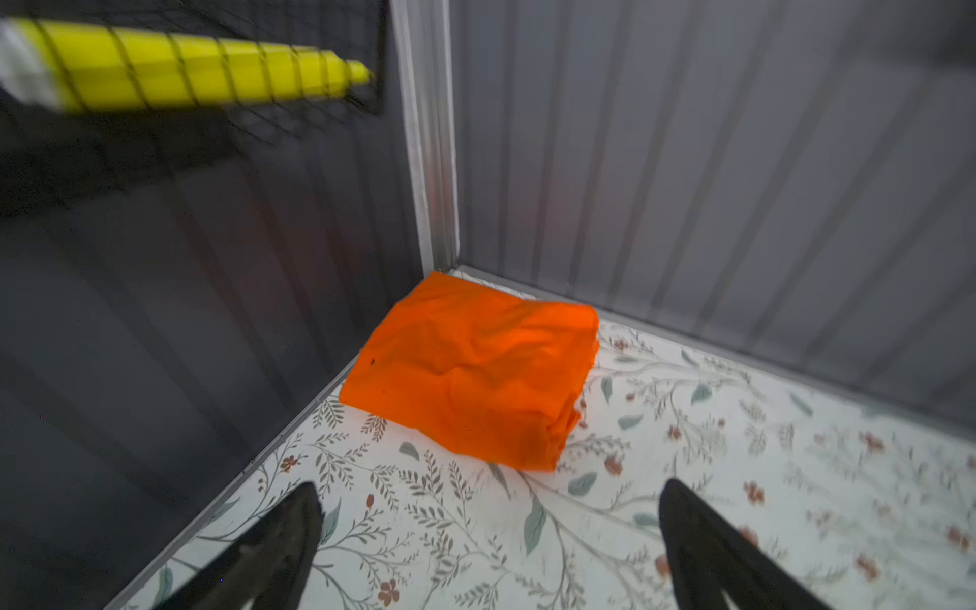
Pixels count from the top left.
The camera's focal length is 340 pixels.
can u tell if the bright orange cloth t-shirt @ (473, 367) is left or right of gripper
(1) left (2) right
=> (1) left
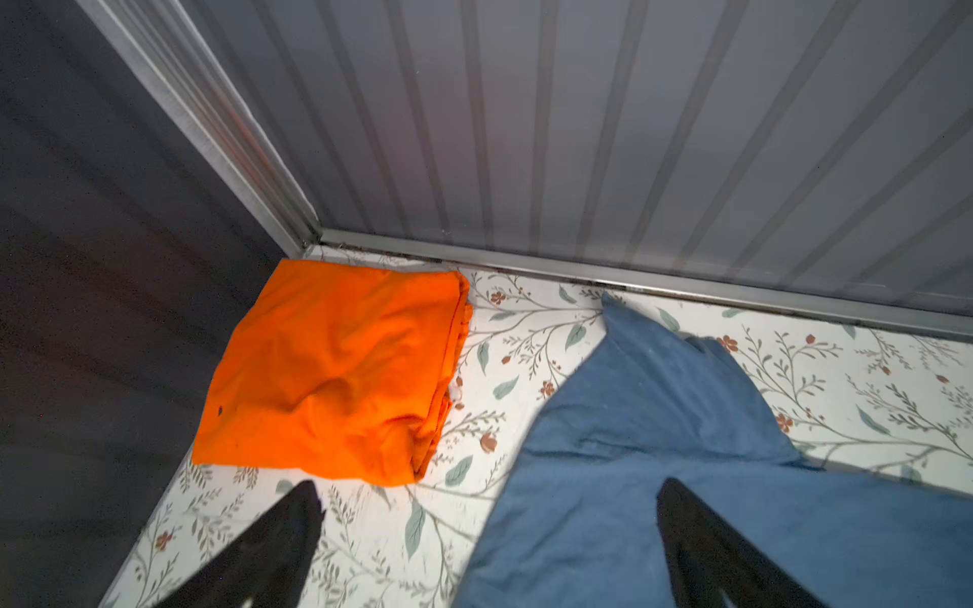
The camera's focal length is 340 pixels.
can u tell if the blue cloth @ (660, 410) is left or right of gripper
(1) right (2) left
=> (1) right
